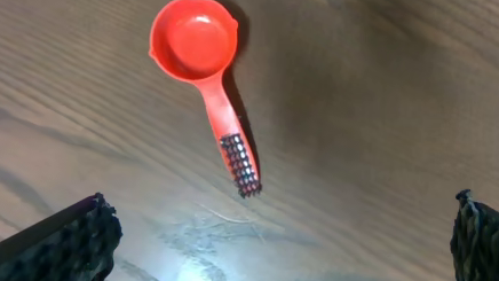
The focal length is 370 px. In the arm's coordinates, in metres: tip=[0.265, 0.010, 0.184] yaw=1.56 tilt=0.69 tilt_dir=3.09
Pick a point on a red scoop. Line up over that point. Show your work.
Red scoop: pixel (195, 41)
Spot straight below the gripper: (276, 197)
Gap right in the image ≈ -0.068 m
Gap up in the image ≈ 0.119 m
Image right, in the arm's axes = (cos(yaw), sin(yaw)) = (cos(1.56), sin(1.56)) = (0.011, 1.000)
Image up, in the arm's axes = (-sin(yaw), cos(yaw)) = (-1.000, 0.011)
Move = gap right × image right + gap up × image up = -0.068 × (0.011, 1.000) + 0.119 × (-1.000, 0.011) = (-0.120, -0.067) m
Target = tip + move = (0.265, 0.010) + (-0.120, -0.067) = (0.145, -0.057) m
Length of the move = √((-0.120)² + (-0.067)²) = 0.137 m
Lined up to begin with (within 0.02 m)? 0.137 ≥ 0.02, so no
